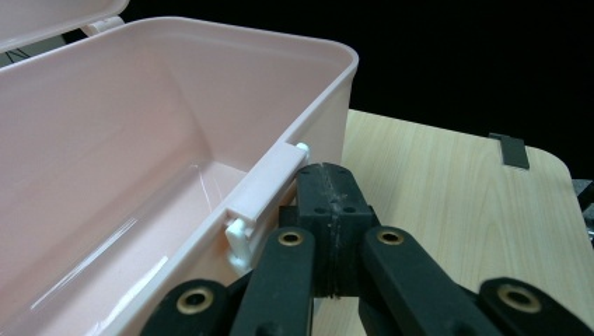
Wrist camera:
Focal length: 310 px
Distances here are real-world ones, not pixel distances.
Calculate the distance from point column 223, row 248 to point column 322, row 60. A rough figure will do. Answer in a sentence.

It comes to 15 cm.

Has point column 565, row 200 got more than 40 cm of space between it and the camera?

nope

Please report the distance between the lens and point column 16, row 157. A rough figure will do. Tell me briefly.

Estimated at 18 cm.

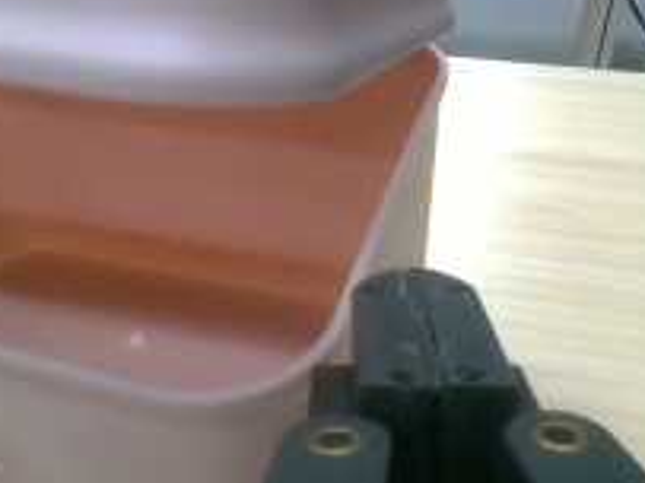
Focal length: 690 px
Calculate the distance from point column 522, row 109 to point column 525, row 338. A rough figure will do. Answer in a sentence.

It comes to 20 cm.

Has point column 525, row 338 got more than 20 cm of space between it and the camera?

yep

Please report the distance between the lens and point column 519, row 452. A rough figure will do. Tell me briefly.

Estimated at 7 cm.

